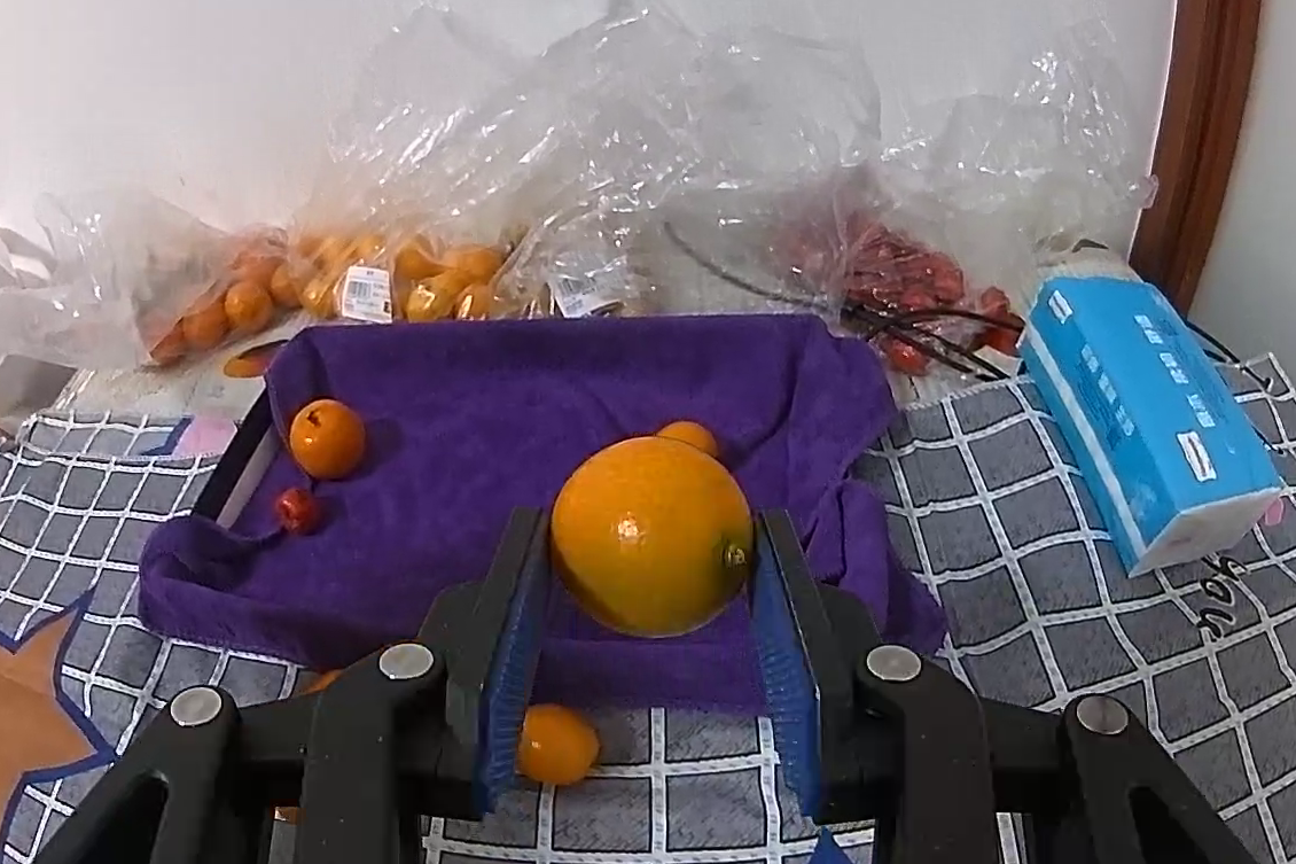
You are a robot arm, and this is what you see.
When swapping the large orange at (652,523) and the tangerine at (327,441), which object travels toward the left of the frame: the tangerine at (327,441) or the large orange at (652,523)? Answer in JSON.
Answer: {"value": "the large orange"}
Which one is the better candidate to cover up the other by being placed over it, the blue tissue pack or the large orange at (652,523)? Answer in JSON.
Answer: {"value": "the blue tissue pack"}
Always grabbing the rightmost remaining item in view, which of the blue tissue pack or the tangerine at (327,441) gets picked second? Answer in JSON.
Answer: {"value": "the tangerine"}
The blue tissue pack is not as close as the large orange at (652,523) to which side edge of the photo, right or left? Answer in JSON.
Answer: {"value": "left"}
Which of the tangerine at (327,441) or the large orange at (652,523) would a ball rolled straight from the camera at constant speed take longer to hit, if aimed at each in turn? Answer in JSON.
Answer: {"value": "the tangerine"}
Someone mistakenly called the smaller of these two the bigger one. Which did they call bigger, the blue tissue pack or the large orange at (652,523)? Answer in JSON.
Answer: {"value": "the large orange"}
